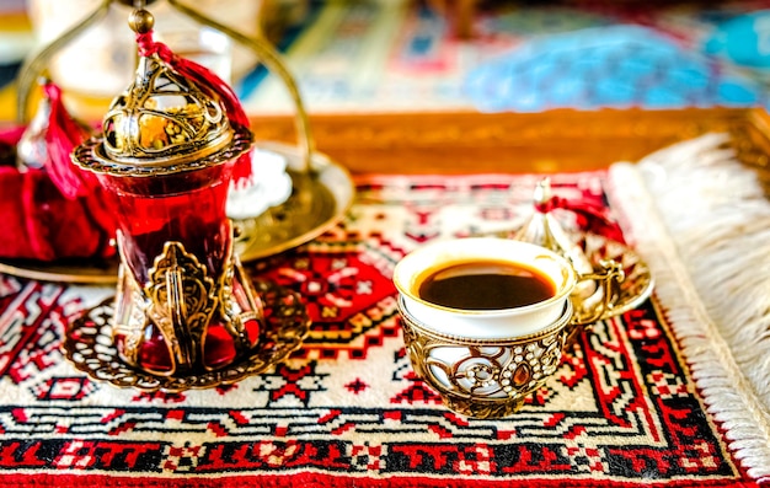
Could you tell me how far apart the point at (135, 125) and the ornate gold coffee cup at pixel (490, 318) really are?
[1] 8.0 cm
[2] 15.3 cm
2
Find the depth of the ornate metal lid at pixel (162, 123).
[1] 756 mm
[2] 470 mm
2
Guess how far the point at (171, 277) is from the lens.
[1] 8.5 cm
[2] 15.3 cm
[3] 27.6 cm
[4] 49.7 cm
4
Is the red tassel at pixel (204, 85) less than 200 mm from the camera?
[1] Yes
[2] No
2
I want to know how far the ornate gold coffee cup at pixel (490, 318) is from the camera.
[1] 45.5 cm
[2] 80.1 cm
1
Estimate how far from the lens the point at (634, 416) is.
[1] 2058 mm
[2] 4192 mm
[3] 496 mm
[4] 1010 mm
3
